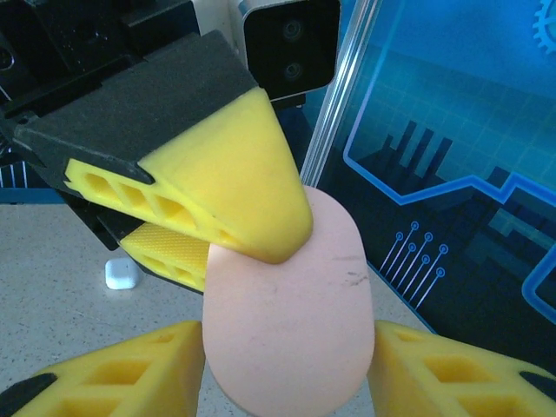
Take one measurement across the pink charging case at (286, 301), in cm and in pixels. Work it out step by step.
Real size: about 4.0 cm
Edges: (203, 301), (371, 301)
Apparent size = 371 - 203 = 168 px
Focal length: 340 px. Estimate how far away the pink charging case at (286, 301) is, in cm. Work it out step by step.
Depth = focal length * real size / apparent size = 340 * 4.0 / 168 = 8.1 cm
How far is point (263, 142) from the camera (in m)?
0.077
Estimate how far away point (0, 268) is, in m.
0.471
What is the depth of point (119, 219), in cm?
11.9
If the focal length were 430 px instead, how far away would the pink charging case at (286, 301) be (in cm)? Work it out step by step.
Depth = focal length * real size / apparent size = 430 * 4.0 / 168 = 10.2 cm
